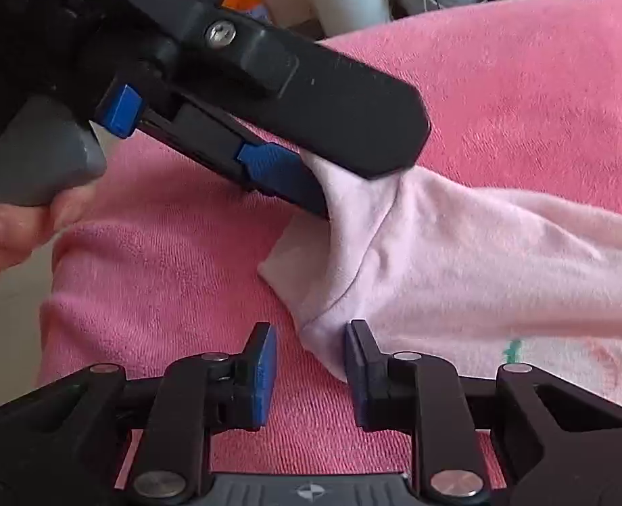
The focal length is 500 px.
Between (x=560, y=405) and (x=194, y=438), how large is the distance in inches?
2.37

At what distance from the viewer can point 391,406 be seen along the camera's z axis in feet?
0.304

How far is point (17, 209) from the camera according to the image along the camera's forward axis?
0.154 meters

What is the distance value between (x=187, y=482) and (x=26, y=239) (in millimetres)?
135

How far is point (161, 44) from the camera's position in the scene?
0.308 ft

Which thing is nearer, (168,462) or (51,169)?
(168,462)

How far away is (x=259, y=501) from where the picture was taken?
56 mm

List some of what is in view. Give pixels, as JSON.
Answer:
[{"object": "pink blanket", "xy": [604, 74]}]

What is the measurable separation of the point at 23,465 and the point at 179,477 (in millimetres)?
22

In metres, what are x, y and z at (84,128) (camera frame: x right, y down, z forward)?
(-0.072, -0.038, 0.145)

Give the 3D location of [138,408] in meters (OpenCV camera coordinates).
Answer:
(-0.032, 0.029, 0.087)

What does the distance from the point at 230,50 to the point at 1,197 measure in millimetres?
108

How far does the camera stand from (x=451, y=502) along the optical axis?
0.182 ft

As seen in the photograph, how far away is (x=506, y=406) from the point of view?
3.29 inches

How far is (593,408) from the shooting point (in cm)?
7.3

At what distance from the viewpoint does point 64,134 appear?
0.469 feet
